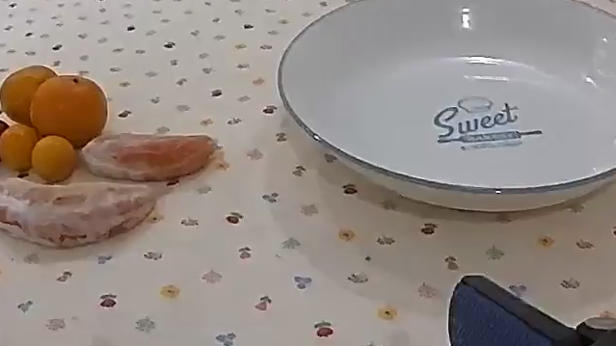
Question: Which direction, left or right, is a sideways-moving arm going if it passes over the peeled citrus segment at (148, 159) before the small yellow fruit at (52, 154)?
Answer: left

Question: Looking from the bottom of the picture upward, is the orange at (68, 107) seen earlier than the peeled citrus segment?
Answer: no

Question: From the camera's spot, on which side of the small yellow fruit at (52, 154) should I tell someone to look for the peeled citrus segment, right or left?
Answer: right

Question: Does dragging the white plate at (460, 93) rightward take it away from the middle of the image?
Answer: yes

